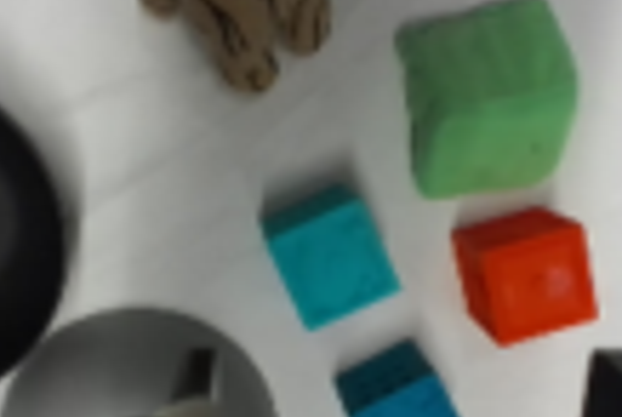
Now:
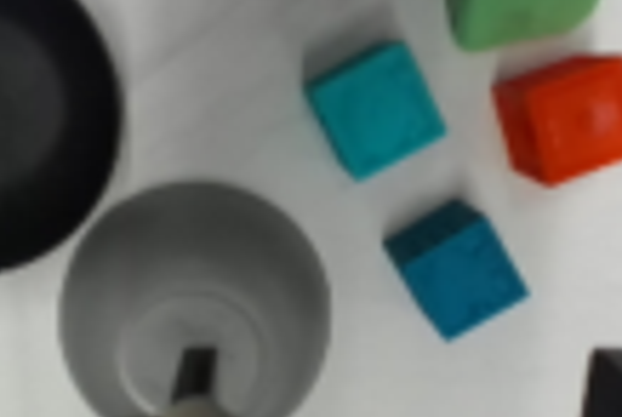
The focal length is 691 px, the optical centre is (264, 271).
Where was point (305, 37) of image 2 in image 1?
[266, 172]
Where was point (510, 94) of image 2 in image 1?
[469, 245]
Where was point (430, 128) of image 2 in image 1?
[385, 283]
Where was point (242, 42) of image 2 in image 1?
[202, 175]
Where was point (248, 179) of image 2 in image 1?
[201, 308]
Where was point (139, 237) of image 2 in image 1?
[83, 367]
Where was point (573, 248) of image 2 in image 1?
[527, 392]
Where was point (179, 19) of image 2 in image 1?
[139, 150]
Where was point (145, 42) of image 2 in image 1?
[103, 170]
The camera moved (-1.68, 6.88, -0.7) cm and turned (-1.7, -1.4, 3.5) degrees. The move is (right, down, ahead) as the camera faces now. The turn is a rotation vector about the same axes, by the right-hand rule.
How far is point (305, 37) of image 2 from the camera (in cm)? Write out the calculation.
Match in image 1: (266, 172)
Lens distortion: small
With the camera's turn undone = (266, 172) rotated by (1.7, 1.4, -3.5) degrees = (276, 151)
Shift in y = 151 − 37 = 114 px
Pixels from centre = 151 − 271 = -120 px
Depth = (focal length × move down − pixels from centre × move ahead) / shift = (691 × 6.88 − (-120) × (-0.7)) / 114 = (4754.08 − 84) / 114 = 4670.08 / 114 = 41.0 cm
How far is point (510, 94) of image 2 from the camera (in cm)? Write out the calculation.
Match in image 1: (469, 245)
Lens distortion: small
With the camera's turn undone = (469, 245) rotated by (1.7, 1.4, -3.5) degrees = (485, 211)
Shift in y = 211 − 94 = 117 px
Pixels from centre = 211 − 271 = -60 px
Depth = (focal length × move down − pixels from centre × move ahead) / shift = (691 × 6.88 − (-60) × (-0.7)) / 117 = (4754.08 − 42) / 117 = 4712.08 / 117 = 40.3 cm
